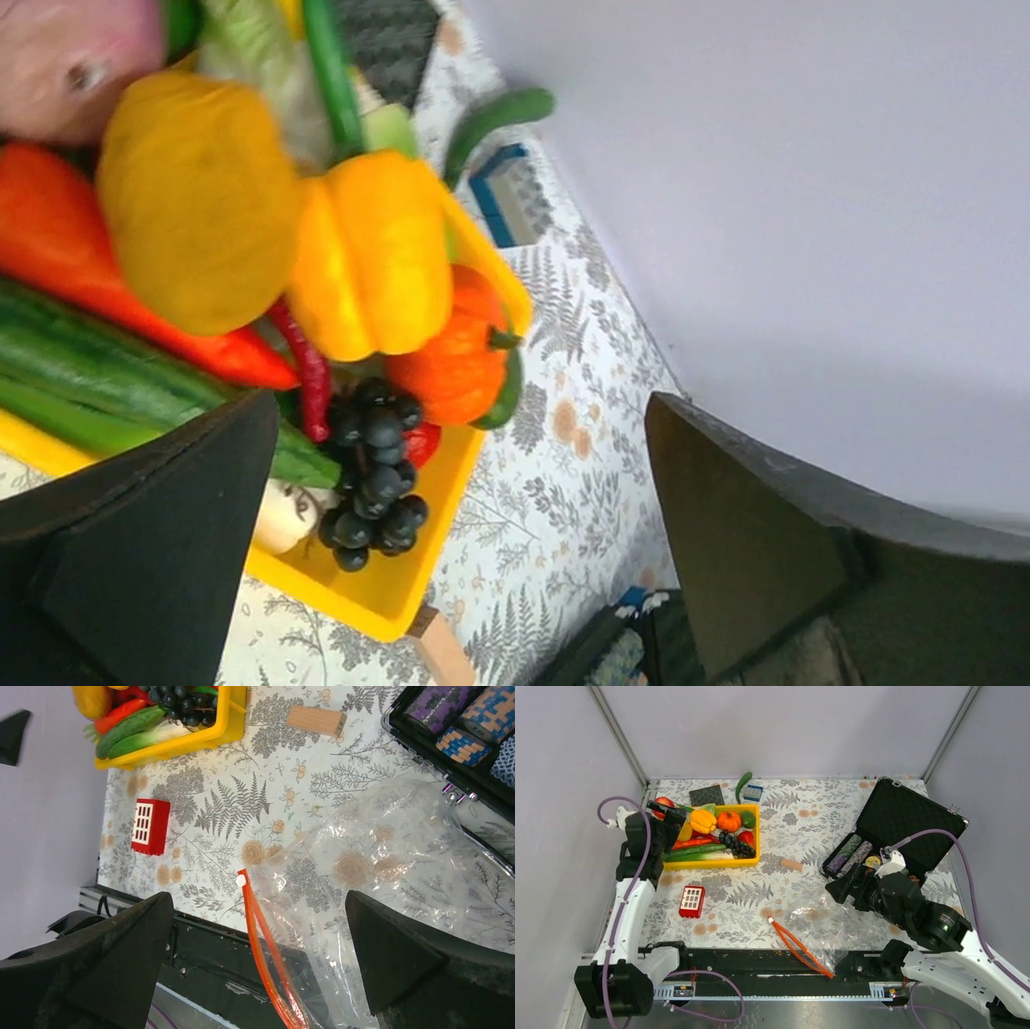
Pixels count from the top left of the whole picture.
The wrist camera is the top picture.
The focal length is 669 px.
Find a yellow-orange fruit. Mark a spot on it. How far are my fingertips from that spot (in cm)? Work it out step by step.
Where the fingertips would meet: at (458, 405), depth ~ 14.9 cm
Yellow-orange fruit: at (196, 198), depth ~ 20.4 cm
Ahead = object depth - fingertip depth = 20.4 - 14.9 = 5.5 cm
Right of the fingertips ~ -8.1 cm
Down from the fingertips ~ -5.6 cm
Straight-line distance = sqrt(ahead**2 + right**2 + down**2) = sqrt(5.5**2 + (-8.1)**2 + (-5.6)**2) = 11.3 cm
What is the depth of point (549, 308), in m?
0.616
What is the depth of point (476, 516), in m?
0.528
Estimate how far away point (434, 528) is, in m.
0.403
